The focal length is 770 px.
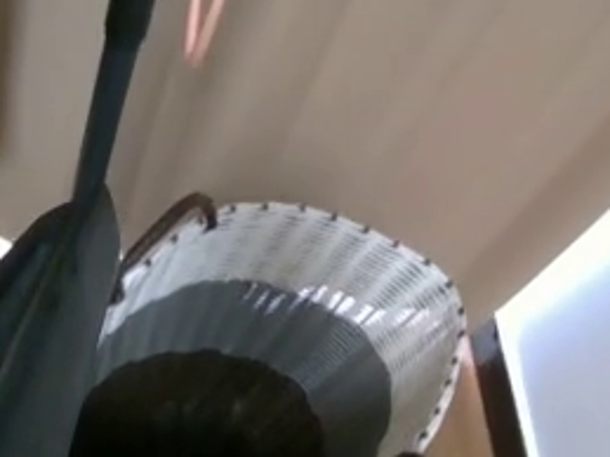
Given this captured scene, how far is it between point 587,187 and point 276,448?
581 millimetres

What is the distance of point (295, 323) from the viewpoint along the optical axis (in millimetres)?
974

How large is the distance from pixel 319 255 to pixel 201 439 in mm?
336

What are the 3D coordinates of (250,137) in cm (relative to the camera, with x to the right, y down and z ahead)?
(-7.1, -11.8, 101.6)

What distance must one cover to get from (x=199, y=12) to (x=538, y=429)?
0.822 metres

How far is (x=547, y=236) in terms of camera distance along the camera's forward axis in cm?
119.5

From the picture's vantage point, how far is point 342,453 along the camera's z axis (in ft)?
3.147

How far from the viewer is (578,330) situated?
1148mm

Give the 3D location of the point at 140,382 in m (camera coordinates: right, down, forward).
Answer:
(-0.214, 0.202, 0.998)

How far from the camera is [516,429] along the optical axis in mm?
1236

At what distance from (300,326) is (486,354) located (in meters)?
0.505

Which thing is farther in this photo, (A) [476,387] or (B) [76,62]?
(A) [476,387]

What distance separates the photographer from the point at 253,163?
3.474 ft

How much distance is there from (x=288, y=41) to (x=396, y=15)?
12.9 centimetres

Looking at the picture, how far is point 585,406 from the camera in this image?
111.0 centimetres

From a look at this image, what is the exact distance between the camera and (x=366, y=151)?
3.405 ft

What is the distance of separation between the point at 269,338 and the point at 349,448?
0.176 meters

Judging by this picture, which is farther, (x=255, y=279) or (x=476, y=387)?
(x=476, y=387)

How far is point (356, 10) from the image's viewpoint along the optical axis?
0.865 m

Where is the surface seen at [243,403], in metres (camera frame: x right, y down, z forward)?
(-0.084, 0.243, 1.049)
